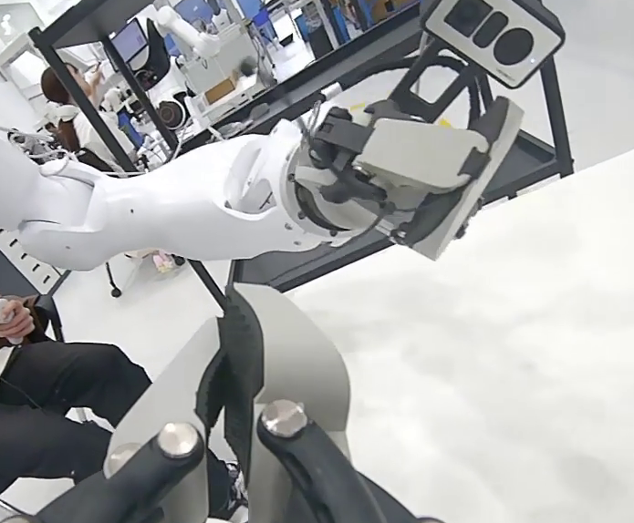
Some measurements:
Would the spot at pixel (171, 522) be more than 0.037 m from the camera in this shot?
Yes.
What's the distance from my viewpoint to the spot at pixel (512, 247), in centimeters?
Approximately 46.5 cm.
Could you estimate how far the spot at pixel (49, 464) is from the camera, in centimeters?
Approximately 73.2 cm.
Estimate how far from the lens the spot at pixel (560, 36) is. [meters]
Approximately 0.237 m.
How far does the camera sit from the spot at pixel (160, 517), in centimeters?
Approximately 7.1 cm.
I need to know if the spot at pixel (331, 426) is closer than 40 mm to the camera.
No.
